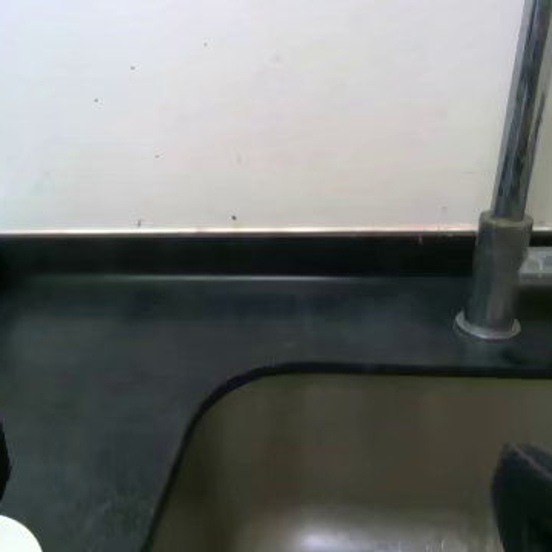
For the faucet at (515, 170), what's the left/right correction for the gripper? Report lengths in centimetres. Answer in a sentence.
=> The lateral offset of the faucet at (515, 170) from the gripper fingertips is 17.9 centimeters to the right.
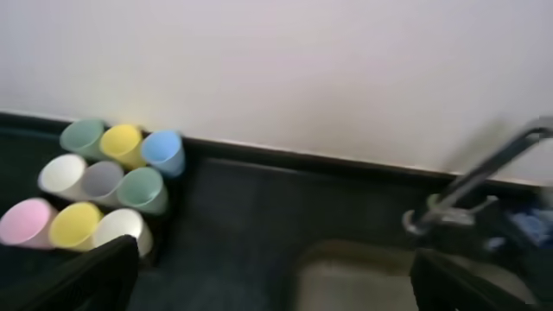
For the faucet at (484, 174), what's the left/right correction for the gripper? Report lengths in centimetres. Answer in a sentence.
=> The lateral offset of the faucet at (484, 174) from the gripper fingertips is 29.8 centimeters to the right.
